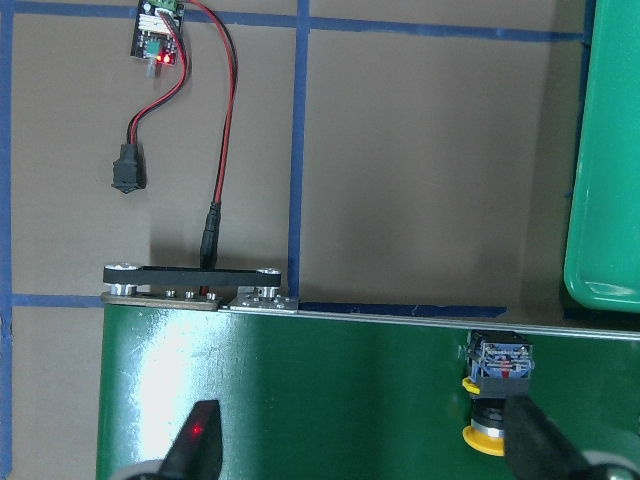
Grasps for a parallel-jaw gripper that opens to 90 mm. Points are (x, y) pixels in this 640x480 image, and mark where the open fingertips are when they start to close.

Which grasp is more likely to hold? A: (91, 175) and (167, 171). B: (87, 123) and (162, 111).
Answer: A

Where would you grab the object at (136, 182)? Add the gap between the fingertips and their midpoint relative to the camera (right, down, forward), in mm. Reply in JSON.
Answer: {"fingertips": [[104, 168], [155, 167]], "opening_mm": 41, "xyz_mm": [-157, -60, 378]}

